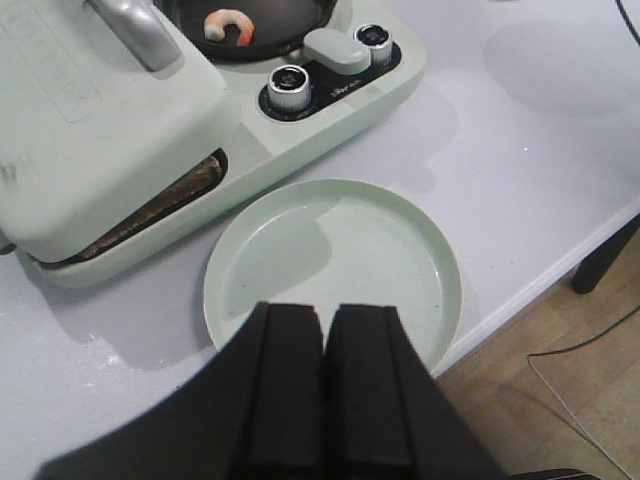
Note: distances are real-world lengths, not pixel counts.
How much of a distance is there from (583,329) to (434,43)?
3.008ft

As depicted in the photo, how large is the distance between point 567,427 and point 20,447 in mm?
1056

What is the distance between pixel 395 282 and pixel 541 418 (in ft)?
2.912

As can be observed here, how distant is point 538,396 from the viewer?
3.745ft

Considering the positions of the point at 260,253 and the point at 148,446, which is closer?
the point at 148,446

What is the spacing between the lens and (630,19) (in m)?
0.551

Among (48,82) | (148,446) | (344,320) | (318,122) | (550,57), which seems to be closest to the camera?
(148,446)

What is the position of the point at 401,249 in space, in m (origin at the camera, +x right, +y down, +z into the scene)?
(0.063, 0.007, 0.413)

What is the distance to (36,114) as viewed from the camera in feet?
1.146

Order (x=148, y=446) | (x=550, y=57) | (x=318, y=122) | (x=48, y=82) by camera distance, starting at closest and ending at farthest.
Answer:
(x=148, y=446) < (x=48, y=82) < (x=318, y=122) < (x=550, y=57)

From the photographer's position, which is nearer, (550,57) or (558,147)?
(558,147)

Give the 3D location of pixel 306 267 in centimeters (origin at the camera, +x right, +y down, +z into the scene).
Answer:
(-1.0, 2.1, 40.7)

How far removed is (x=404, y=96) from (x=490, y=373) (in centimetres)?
87.4

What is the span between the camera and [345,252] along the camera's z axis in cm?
41.3

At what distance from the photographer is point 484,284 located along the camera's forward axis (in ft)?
1.321

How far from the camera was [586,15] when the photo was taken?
1.819 feet

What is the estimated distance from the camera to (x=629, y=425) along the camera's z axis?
1109mm

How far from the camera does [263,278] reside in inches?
15.83

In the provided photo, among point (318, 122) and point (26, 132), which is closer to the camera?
point (26, 132)

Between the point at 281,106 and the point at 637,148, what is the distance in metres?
0.312

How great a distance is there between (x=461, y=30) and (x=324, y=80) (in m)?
0.207

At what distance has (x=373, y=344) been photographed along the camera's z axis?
3.87 inches

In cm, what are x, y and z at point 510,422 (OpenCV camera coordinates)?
(38.9, 37.2, 111.4)
